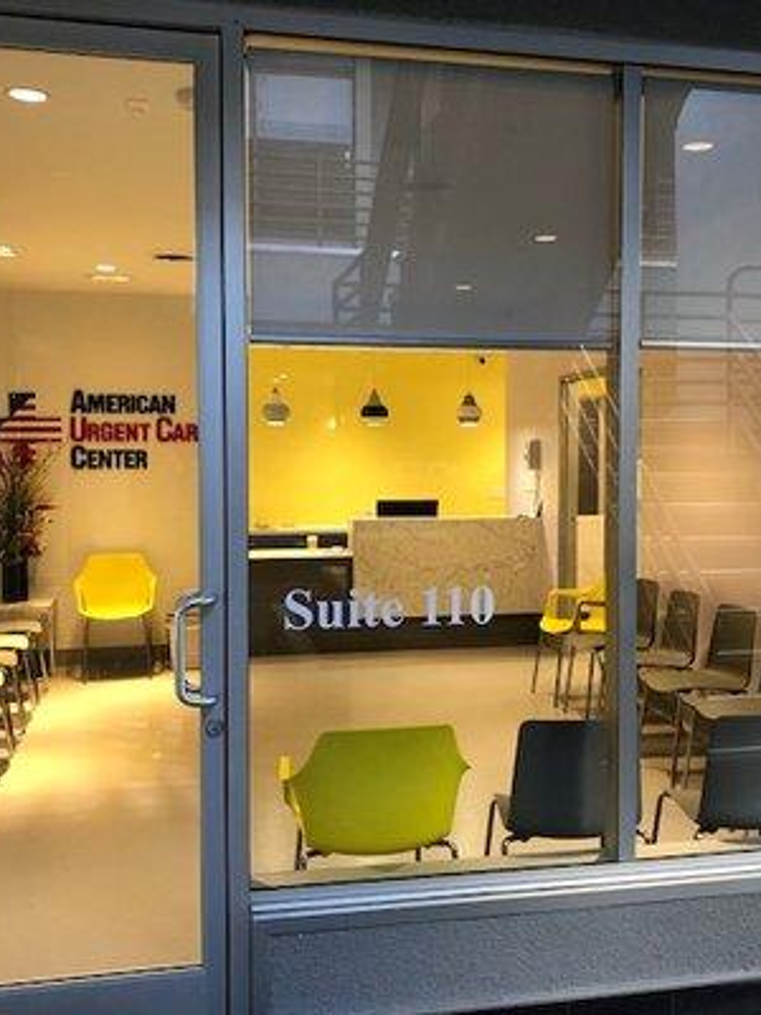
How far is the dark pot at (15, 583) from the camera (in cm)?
652.9
